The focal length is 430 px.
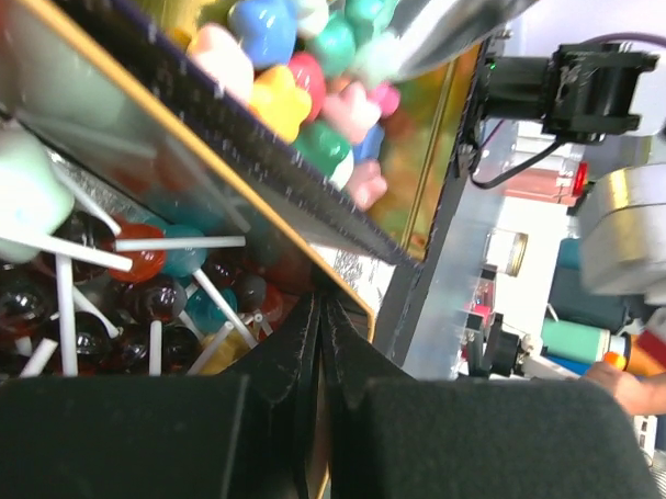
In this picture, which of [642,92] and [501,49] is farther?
[501,49]

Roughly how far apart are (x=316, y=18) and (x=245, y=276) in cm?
8.9

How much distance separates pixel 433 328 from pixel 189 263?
0.429 m

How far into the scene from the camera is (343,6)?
0.154 m

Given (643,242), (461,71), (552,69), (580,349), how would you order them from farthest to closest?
1. (580,349)
2. (552,69)
3. (461,71)
4. (643,242)

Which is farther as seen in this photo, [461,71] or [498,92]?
[498,92]

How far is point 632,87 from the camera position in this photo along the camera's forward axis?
37.3cm

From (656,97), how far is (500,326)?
0.749 meters

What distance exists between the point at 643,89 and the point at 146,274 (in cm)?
42.9

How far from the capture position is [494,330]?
102.0 centimetres

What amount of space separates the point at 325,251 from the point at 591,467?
0.191m

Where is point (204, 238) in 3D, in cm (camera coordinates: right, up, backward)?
(-3.7, 0.3, -12.2)

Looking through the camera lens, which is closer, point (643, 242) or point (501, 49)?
point (643, 242)

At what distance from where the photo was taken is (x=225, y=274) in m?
0.137

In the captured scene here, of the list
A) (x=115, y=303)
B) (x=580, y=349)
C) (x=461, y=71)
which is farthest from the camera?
(x=580, y=349)

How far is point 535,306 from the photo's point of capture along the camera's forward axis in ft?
7.262

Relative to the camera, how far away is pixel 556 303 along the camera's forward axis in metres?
2.252

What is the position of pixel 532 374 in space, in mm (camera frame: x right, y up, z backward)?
(466, -292, -1007)

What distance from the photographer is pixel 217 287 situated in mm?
135

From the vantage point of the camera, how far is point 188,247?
12.0 centimetres

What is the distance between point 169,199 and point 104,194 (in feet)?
0.058

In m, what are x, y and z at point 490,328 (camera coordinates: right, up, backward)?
(0.373, -0.187, -1.022)

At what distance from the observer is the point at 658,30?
618 mm
